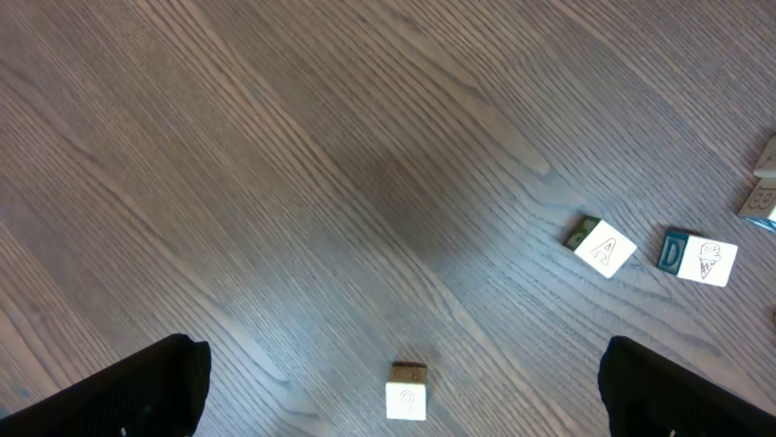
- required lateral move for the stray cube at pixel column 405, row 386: Right.
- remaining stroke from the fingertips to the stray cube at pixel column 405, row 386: 0.143m.
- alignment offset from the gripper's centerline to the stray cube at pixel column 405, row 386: 0.013m right, 0.175m down.
